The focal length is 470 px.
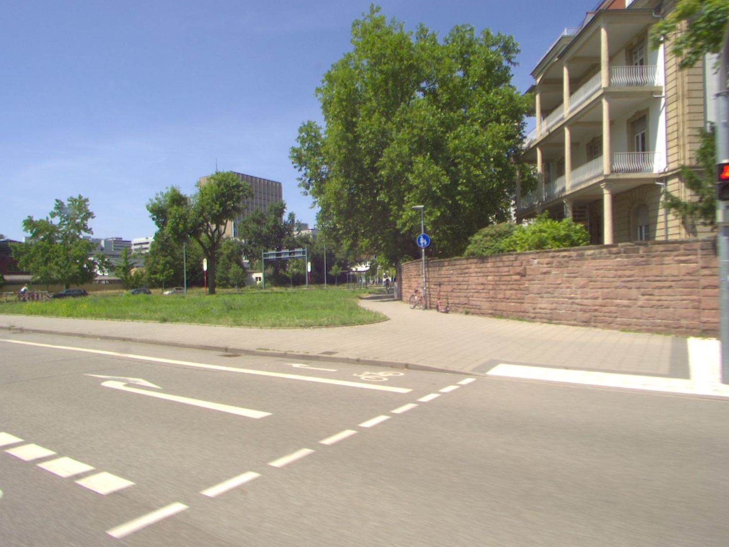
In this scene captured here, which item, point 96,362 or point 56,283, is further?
point 56,283

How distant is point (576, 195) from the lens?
27814 millimetres

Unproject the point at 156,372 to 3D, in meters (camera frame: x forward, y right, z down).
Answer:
(8.84, -3.91, 1.78)

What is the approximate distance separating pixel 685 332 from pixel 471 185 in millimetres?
16371

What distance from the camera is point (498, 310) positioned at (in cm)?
1688

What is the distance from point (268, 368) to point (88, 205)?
76686mm

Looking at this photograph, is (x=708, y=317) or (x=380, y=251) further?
(x=380, y=251)

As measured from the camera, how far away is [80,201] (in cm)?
7374

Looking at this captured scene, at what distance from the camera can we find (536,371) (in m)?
8.36

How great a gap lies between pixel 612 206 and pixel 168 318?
21806 mm

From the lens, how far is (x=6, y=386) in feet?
24.6

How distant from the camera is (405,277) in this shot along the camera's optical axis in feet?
91.4

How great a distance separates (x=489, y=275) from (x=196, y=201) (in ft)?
105

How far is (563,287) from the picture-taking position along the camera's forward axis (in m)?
14.3

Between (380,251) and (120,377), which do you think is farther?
(380,251)

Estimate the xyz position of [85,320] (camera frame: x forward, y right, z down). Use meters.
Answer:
(20.07, -11.91, 1.94)

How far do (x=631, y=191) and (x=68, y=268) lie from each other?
65.2 metres

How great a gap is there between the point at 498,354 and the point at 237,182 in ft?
119

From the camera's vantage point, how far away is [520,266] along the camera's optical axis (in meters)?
15.8

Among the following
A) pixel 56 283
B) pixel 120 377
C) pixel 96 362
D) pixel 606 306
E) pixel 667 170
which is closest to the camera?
pixel 120 377

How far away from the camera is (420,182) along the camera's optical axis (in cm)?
2516

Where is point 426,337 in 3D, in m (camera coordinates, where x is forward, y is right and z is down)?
(12.44, 1.63, 1.62)

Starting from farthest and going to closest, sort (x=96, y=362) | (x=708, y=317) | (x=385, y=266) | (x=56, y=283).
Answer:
1. (x=56, y=283)
2. (x=385, y=266)
3. (x=708, y=317)
4. (x=96, y=362)
